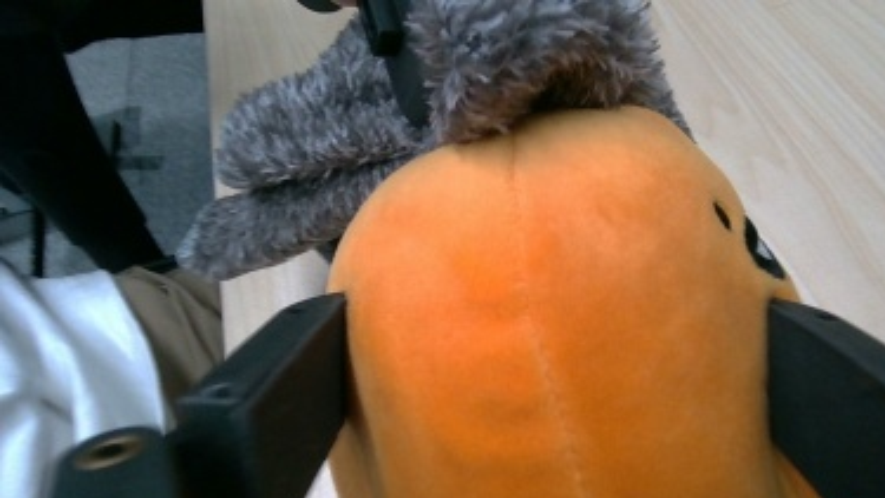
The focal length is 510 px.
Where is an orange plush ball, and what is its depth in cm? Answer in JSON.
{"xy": [553, 442], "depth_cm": 7.3}
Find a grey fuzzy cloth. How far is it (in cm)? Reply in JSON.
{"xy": [520, 57], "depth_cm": 9.2}
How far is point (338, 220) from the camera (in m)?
0.142
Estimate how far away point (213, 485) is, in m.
0.064
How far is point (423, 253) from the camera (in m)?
0.081
